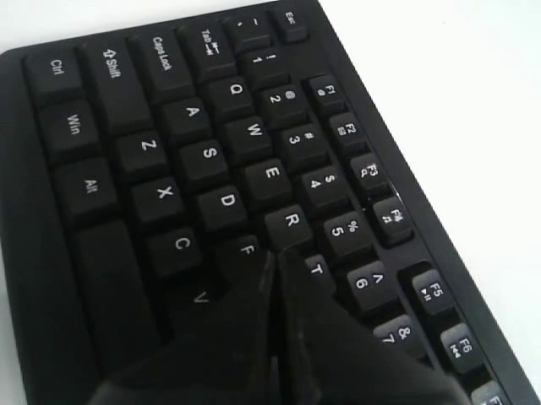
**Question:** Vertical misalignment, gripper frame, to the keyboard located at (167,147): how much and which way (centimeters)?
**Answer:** Approximately 3.4 cm up.

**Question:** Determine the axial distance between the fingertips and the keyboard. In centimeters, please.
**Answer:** I'd say 4.4 cm.

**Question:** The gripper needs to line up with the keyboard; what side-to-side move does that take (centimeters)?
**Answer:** Roughly 3.8 cm left for the keyboard.

